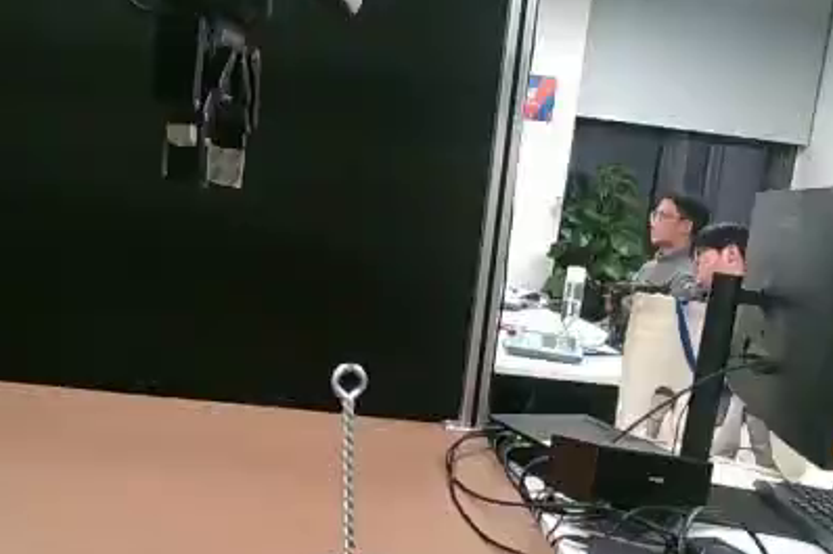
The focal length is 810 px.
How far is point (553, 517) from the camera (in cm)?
101.8
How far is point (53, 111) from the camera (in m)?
1.28
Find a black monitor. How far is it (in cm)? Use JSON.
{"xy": [811, 239], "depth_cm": 102.4}
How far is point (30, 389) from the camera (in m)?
1.31
